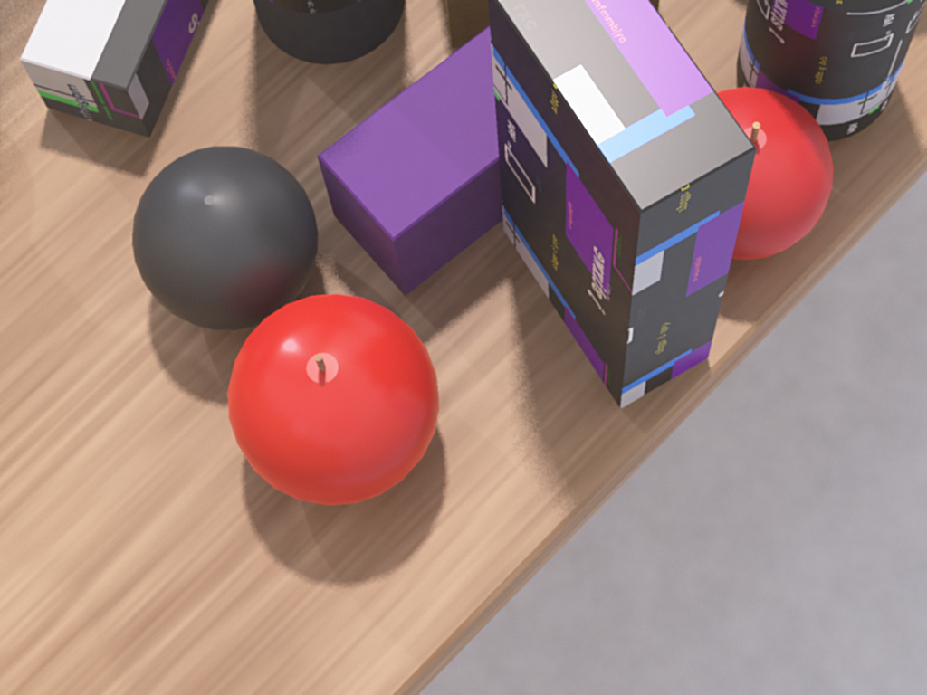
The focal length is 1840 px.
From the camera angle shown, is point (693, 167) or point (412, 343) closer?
point (693, 167)

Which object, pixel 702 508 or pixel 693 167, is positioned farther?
pixel 702 508

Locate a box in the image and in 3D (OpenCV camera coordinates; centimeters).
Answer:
(617,181), at (4.3, -4.6, 51.1)

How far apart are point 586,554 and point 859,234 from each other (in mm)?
890

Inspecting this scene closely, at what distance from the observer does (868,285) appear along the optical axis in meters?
1.643

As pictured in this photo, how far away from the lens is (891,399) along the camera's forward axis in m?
1.606

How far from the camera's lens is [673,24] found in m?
0.725

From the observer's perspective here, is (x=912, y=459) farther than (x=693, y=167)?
Yes

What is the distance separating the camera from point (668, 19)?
2.380 feet

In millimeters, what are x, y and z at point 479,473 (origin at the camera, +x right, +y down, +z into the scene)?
(6, 46, 667)

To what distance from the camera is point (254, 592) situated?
0.656 metres

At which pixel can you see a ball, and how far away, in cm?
(224,237), 63.3 cm

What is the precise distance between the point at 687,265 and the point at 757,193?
0.085 meters

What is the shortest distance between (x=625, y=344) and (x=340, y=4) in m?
0.178

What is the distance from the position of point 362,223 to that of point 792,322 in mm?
1022

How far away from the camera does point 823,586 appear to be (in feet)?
5.097

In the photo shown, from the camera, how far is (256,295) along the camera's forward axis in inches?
25.38

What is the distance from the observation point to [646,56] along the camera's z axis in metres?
0.522

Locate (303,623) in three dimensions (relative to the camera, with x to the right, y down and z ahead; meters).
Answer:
(-0.056, 0.098, 0.651)
